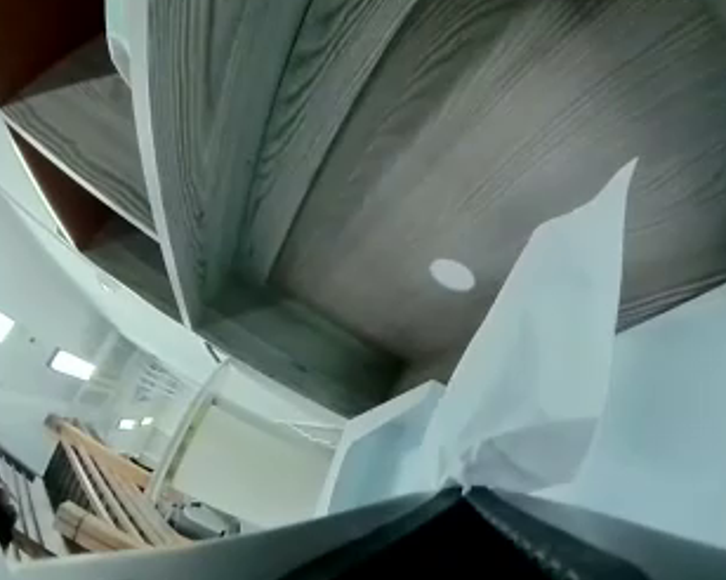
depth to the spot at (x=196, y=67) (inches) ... 6.2
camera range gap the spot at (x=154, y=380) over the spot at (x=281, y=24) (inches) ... 185.9
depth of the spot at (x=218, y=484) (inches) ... 39.5
